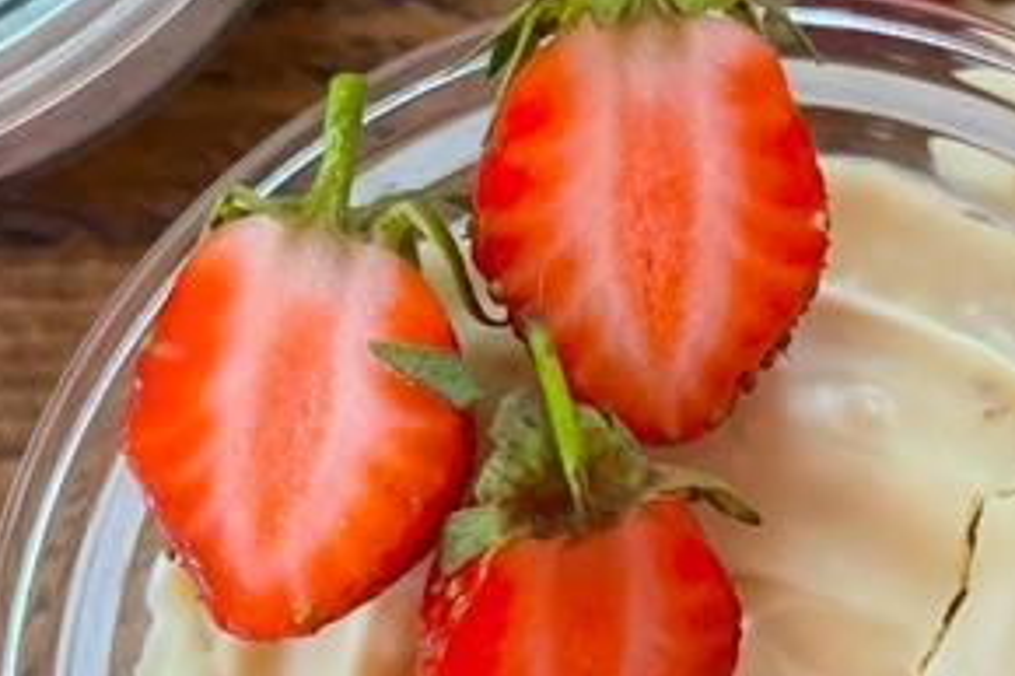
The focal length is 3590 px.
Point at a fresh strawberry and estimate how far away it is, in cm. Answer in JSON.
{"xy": [299, 401], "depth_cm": 24.8}
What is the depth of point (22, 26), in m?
0.27
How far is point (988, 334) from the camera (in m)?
0.27
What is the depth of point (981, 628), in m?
0.26
